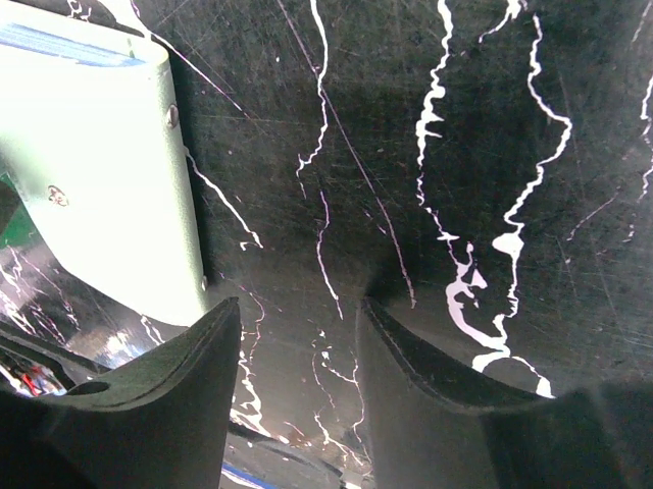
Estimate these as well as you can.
### Could you tell me how far to the left or right the card holder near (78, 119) is from the fingers?
Left 5.6 cm

### Would moving the gripper 4.4 cm in its pointing direction leave it still before the card holder? (Y/N)
N

